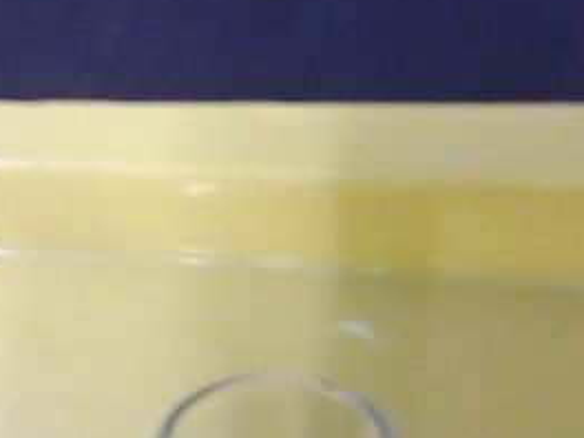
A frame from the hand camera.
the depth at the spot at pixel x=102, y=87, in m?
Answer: 0.259 m
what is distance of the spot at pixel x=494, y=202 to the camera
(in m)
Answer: 0.188 m
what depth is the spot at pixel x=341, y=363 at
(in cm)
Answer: 21.7 cm
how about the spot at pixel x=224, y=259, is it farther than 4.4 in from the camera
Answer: yes
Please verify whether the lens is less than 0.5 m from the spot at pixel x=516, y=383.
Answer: yes
